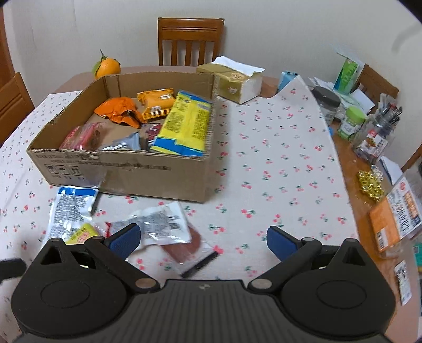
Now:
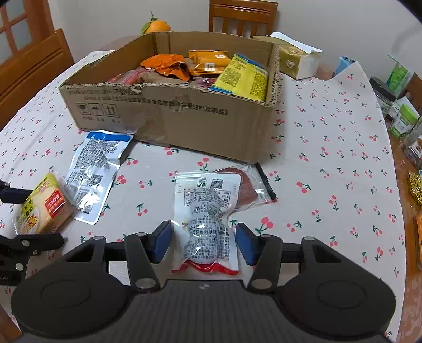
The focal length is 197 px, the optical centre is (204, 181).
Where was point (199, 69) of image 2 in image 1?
[147, 114]
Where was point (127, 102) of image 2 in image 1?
[88, 165]
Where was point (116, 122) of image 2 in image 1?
[81, 179]
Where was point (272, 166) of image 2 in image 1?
[218, 199]
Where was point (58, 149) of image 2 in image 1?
[35, 204]
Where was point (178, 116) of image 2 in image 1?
[131, 174]
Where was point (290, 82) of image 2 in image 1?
[234, 108]
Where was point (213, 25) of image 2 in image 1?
[162, 49]
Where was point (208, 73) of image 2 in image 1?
[156, 116]
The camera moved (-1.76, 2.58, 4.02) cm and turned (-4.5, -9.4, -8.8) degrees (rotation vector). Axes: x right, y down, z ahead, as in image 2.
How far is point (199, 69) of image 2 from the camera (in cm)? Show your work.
In image 1: (147, 114)
Lens distortion: too large to triangulate
Estimated depth ~ 27.1 cm
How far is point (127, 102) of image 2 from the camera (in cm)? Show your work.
In image 1: (88, 165)
Lens distortion: too large to triangulate
Estimated depth ~ 17.2 cm
